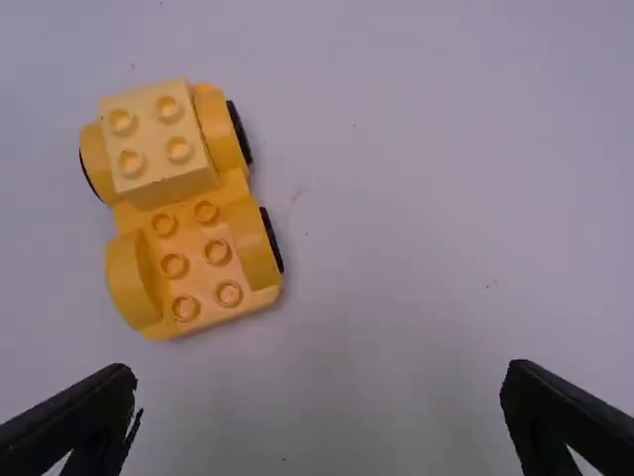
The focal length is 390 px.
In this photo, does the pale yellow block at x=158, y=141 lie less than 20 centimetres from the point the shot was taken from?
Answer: Yes
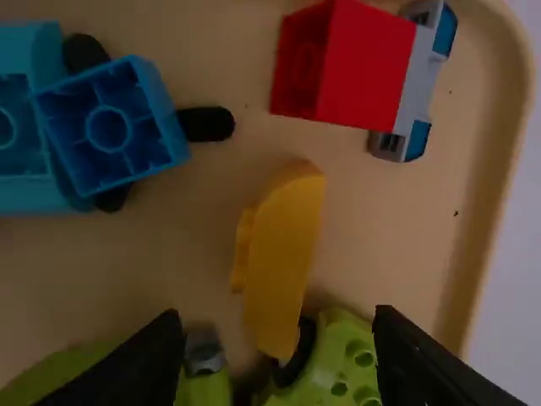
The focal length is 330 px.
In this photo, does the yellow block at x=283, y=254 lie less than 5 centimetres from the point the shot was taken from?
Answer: No
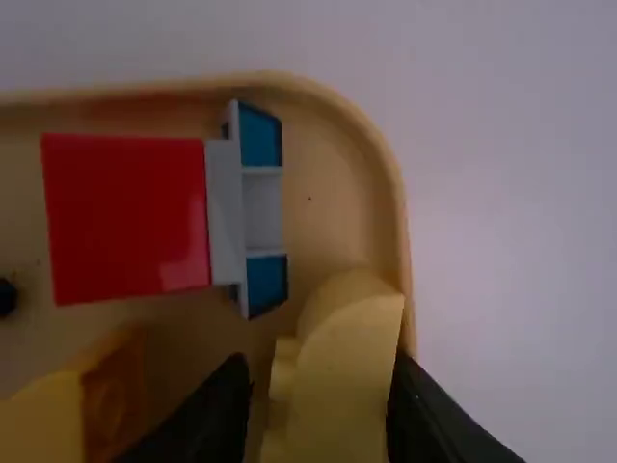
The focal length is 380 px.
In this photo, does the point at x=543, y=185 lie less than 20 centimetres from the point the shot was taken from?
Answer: Yes
